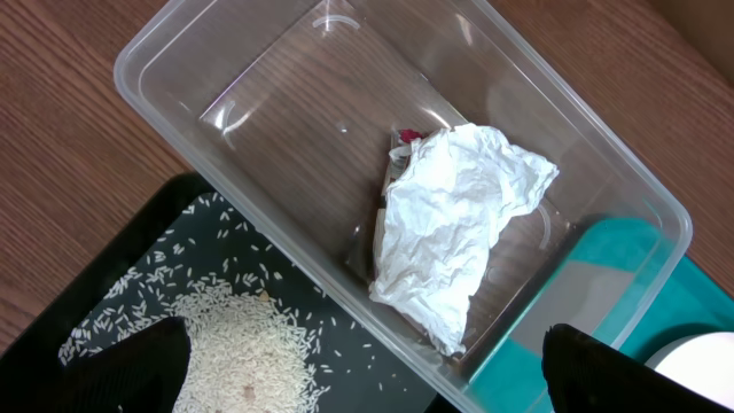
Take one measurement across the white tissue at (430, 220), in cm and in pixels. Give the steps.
Real size ~ 8.0 cm
Edges: (385, 197), (489, 251)
Size in the image = sqrt((489 - 385)**2 + (251 - 197)**2) = 117 px
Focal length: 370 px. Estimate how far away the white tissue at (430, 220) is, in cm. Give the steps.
Depth = focal length * real size / size in the image = 370 * 8.0 / 117 = 25.3 cm
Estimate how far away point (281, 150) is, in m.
0.298
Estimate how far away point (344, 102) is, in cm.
30.7
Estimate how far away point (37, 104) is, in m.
0.275
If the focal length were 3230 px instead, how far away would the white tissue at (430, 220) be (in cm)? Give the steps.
Depth = focal length * real size / size in the image = 3230 * 8.0 / 117 = 220.9 cm
